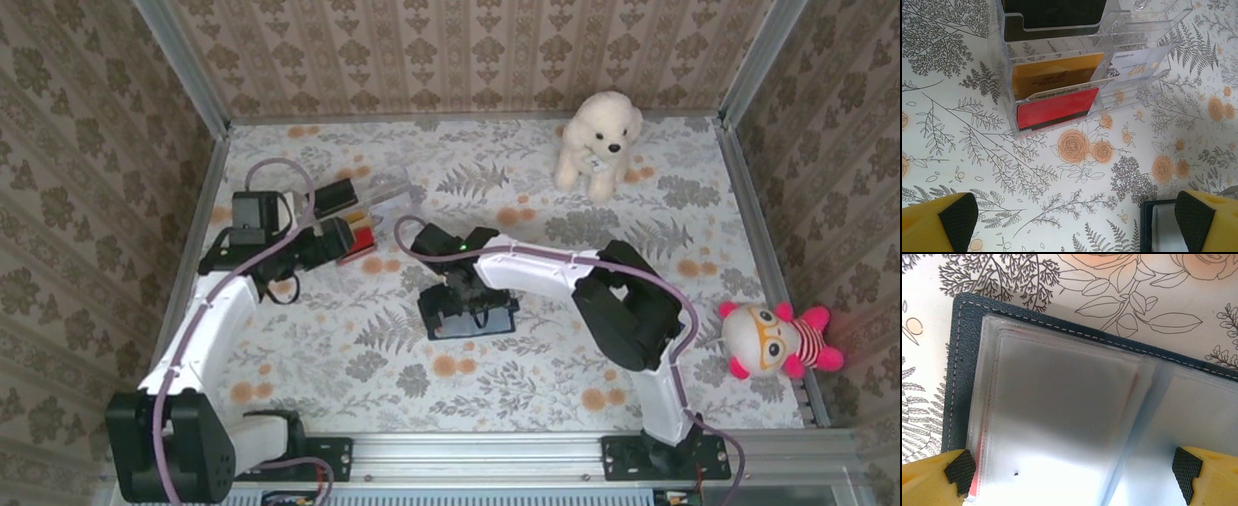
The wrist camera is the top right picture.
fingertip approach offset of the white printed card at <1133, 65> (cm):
16.5
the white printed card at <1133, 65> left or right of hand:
right
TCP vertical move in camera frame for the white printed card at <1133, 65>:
up
